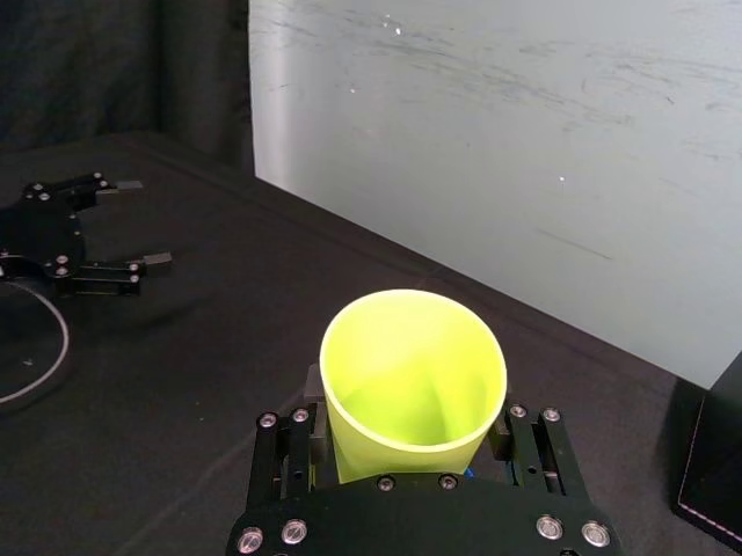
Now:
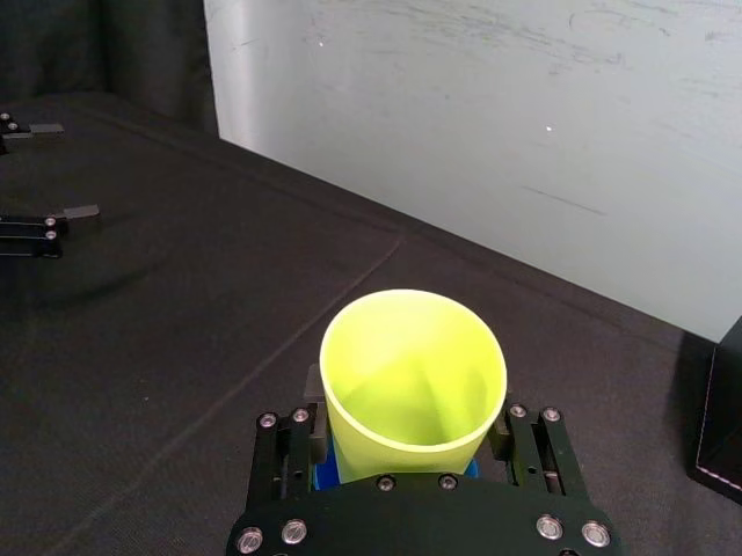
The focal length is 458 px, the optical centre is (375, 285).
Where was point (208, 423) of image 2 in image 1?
[253, 442]
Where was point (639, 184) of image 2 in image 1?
[646, 234]
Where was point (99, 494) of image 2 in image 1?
[164, 498]
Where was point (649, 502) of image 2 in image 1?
[635, 532]
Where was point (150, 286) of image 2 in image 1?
[201, 318]
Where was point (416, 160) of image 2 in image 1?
[437, 200]
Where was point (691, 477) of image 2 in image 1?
[673, 512]
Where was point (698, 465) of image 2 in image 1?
[680, 501]
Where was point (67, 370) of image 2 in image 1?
[134, 390]
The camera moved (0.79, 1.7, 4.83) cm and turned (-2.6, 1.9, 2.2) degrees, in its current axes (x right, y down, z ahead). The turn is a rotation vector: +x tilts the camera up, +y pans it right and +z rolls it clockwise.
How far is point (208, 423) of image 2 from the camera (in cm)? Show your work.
In image 1: (253, 442)
Lens distortion: small
With the camera's turn undone = (253, 442) rotated by (2.6, -1.9, -2.2) degrees = (244, 425)
Shift in x = 244 - 208 = 36 px
Pixels from centre = 244 - 375 = -131 px
Depth = (focal length * move right - pixels from centre * move ahead) / shift = (458 * 0.79 - (-131) * 4.83) / 36 = (361.82 - (-632.73)) / 36 = 994.55 / 36 = 27.6 cm
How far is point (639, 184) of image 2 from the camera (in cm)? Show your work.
In image 1: (646, 234)
Lens distortion: small
With the camera's turn undone = (646, 234) rotated by (2.6, -1.9, -2.2) degrees = (625, 204)
Shift in y = 204 - 184 = 20 px
Pixels from centre = 204 - 285 = -81 px
Depth = (focal length * move down - pixels from centre * move ahead) / shift = (458 * 1.7 - (-81) * 4.83) / 20 = (778.6 - (-391.23)) / 20 = 1169.83 / 20 = 58.5 cm
